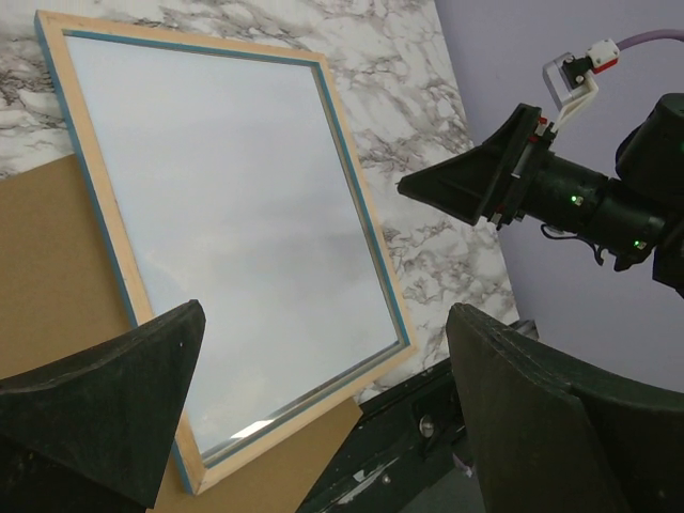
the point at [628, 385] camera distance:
77 millimetres
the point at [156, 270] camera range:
395 millimetres
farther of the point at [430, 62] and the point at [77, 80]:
the point at [430, 62]
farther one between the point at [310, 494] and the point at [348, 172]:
the point at [348, 172]
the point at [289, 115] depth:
542 millimetres
